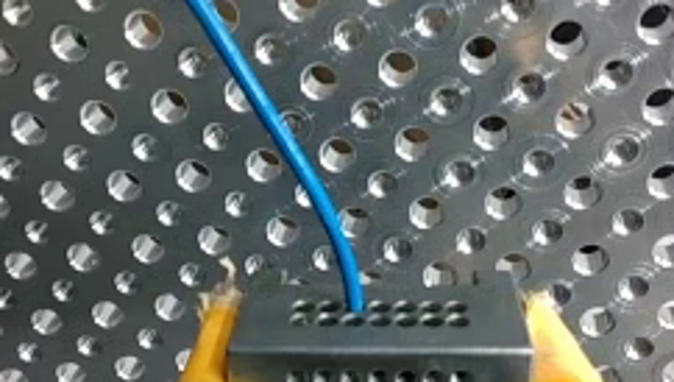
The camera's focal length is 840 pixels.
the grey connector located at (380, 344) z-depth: 0.114 m.
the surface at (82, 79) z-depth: 0.219 m.
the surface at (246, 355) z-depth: 0.116 m.
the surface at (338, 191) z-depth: 0.222 m.
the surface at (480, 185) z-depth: 0.216 m.
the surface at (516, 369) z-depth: 0.112 m.
